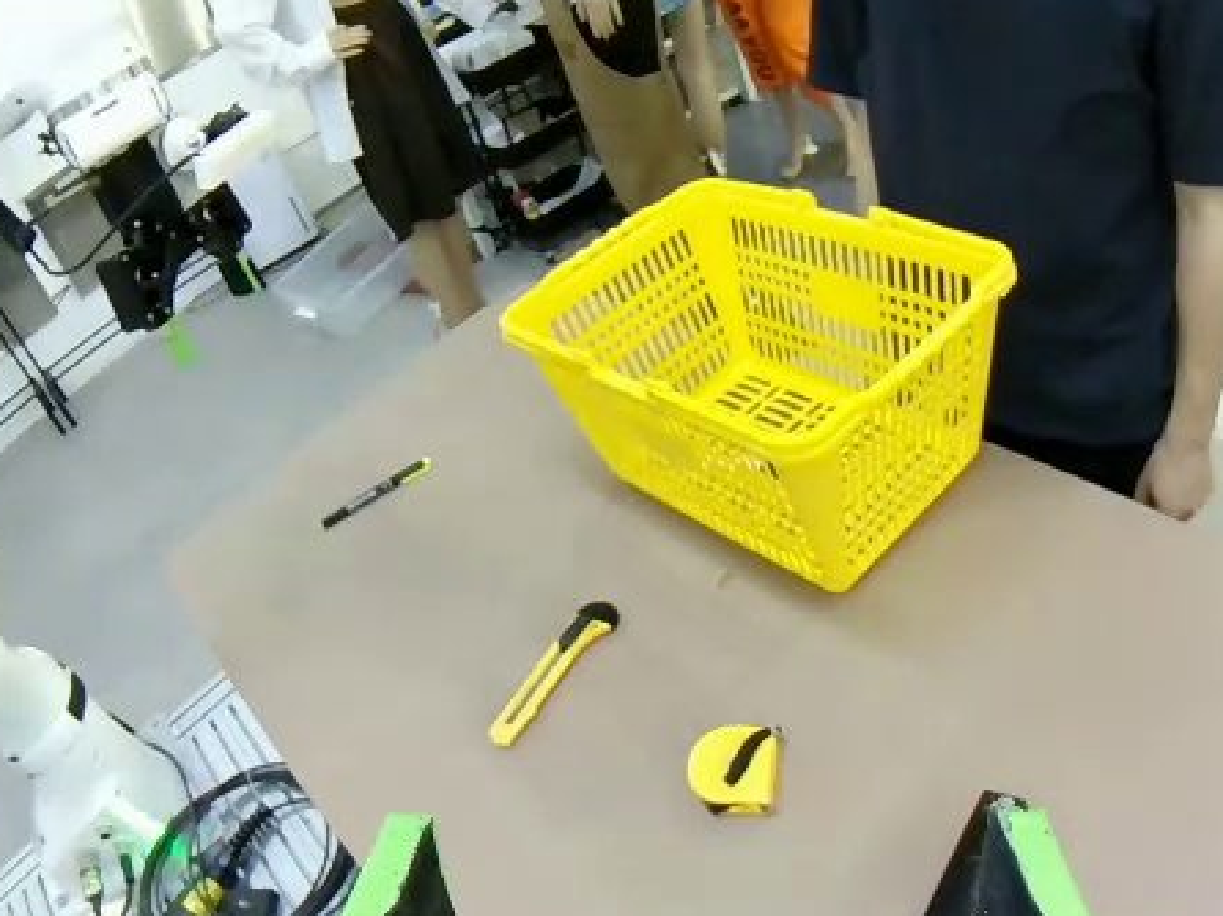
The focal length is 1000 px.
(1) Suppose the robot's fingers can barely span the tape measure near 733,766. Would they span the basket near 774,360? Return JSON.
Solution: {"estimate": "no"}
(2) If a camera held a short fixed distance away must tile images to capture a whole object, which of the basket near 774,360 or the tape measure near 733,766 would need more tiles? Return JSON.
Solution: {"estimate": "the basket"}
